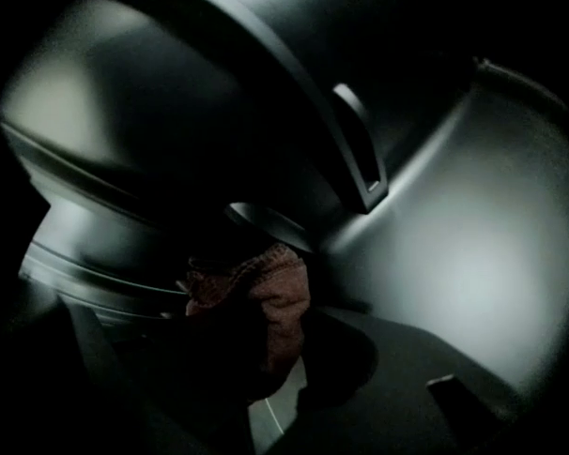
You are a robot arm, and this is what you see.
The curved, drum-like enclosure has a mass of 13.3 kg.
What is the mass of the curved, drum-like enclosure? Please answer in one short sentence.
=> The enclosure has a mass of 13.3 kg.
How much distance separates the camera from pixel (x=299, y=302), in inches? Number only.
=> 3.6
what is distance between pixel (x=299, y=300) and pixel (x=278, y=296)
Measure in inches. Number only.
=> 0.6
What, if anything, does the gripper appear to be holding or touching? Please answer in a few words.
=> A reddish-brown cloth.
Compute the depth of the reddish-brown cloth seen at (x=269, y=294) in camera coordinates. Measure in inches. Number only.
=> 3.3
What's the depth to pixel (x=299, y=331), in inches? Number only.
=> 3.4
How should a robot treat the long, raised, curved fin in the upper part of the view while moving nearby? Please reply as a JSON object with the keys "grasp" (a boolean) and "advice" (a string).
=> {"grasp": false, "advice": "Move slowly and keep clear of the fin to avoid collisions or snagging."}
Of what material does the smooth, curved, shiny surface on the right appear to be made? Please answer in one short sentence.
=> The surface appears to be made of metal.
